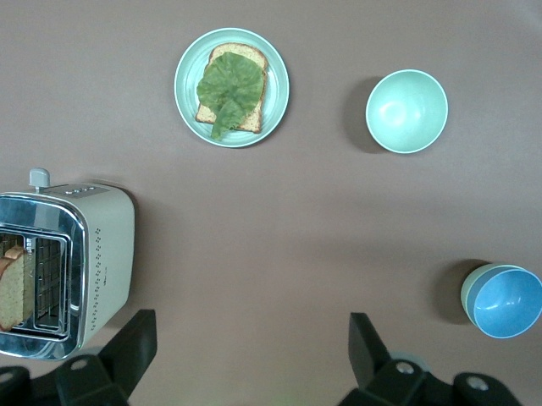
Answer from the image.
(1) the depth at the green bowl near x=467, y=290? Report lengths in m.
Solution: 0.602
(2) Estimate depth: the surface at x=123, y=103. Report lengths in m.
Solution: 0.598
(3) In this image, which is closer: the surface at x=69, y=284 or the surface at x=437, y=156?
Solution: surface at x=69, y=284
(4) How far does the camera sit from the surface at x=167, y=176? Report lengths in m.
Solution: 0.619
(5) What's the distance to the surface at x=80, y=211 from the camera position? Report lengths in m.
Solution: 0.459
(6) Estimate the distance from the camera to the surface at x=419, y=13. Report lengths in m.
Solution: 0.566
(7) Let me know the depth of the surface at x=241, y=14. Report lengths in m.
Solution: 0.570
